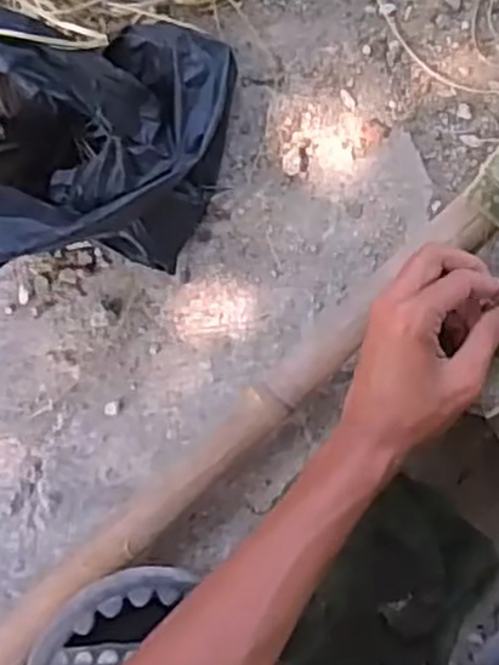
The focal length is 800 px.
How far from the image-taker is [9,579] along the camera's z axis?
2.055 ft

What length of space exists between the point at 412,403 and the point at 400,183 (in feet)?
0.64

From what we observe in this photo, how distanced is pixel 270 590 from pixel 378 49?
0.40m

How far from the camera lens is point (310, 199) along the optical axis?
0.60 meters

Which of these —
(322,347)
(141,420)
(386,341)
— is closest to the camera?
(386,341)

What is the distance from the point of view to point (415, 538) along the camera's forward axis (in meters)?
0.57

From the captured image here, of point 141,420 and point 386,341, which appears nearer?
point 386,341

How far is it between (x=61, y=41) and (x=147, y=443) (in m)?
0.29

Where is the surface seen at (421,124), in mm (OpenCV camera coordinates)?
(134, -162, 602)

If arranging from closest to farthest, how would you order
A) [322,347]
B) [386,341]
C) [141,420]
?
1. [386,341]
2. [322,347]
3. [141,420]

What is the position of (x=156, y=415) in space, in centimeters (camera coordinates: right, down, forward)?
(-6.7, 6.0, 61.9)

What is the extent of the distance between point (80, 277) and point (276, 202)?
15.6cm

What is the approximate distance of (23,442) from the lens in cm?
63.0

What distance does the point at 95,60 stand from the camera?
1.675 feet

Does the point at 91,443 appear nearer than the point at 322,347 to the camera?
No

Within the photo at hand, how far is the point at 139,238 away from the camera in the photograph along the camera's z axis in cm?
58.6

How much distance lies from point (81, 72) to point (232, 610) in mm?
328

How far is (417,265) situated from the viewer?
51.3cm

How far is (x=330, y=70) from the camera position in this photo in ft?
1.97

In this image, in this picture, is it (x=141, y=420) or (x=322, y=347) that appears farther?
(x=141, y=420)

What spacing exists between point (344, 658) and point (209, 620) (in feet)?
0.63

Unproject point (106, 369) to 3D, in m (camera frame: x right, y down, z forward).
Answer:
(-0.104, 0.026, 0.622)

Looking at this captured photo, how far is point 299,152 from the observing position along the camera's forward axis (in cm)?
60.3
